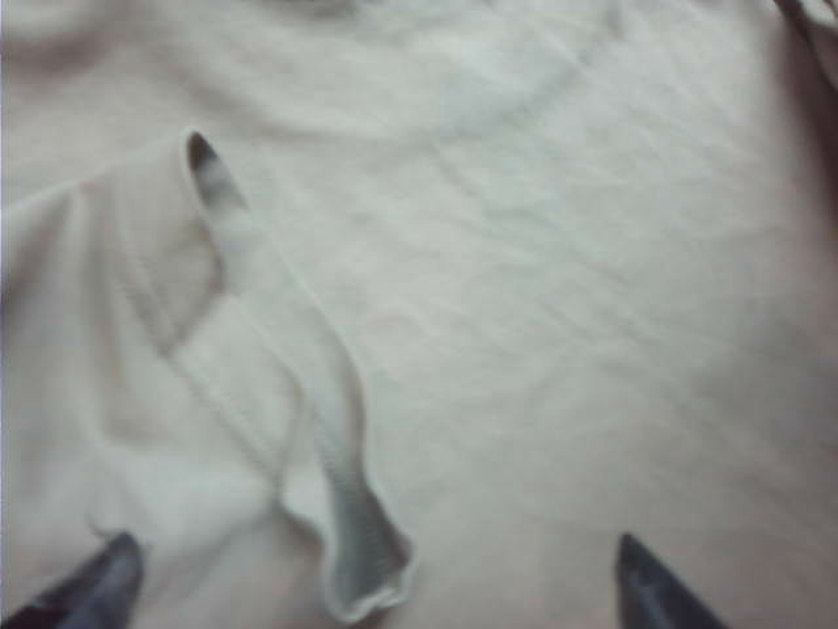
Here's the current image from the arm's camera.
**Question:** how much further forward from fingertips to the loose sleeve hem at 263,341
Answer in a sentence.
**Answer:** The loose sleeve hem at 263,341 lies ahead of the gripper tips, along the gripper axis, by 0.08 m.

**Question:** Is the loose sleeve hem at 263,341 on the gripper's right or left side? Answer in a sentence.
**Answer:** The lateral correction needed for the loose sleeve hem at 263,341 is to the left.

